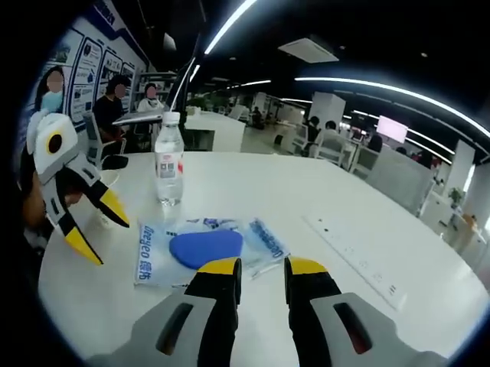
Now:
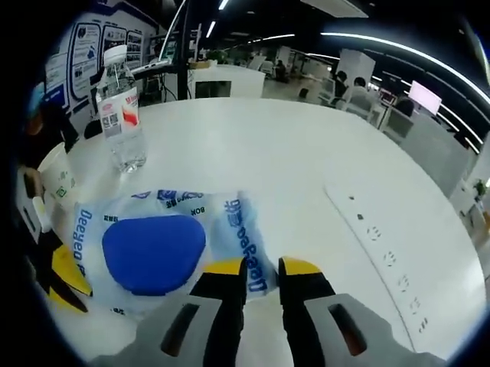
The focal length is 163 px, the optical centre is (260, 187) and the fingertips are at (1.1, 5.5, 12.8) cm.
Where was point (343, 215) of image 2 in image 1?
[321, 235]
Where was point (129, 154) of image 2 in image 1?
[174, 192]
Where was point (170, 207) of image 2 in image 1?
[214, 228]
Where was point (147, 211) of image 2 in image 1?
[201, 229]
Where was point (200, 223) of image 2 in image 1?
[239, 234]
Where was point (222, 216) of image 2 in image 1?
[250, 231]
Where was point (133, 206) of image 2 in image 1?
[189, 227]
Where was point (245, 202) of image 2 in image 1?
[262, 223]
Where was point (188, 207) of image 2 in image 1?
[227, 227]
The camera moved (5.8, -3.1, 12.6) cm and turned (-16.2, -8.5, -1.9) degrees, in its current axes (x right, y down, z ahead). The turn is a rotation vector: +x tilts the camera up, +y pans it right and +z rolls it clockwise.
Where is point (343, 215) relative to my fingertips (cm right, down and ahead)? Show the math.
Match in image 1: (321, 235)
Lens distortion: too large to triangulate
Depth ≈ 18.8 cm
Right of the camera ≈ 10.7 cm
Down from the camera ≈ 3.6 cm
Offset = (right, down, depth) - fingertips = (10.7, 3.6, 18.8) - (1.1, 5.5, 12.8) = (9.6, -1.9, 6.0) cm
Between the fingers? no
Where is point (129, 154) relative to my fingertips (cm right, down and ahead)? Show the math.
Match in image 1: (174, 192)
Lens distortion: too large to triangulate
Depth ≈ 16.1 cm
Right of the camera ≈ -17.5 cm
Down from the camera ≈ -4.4 cm
Offset = (right, down, depth) - fingertips = (-17.5, -4.4, 16.1) - (1.1, 5.5, 12.8) = (-18.6, -9.9, 3.3) cm
Between the fingers? no
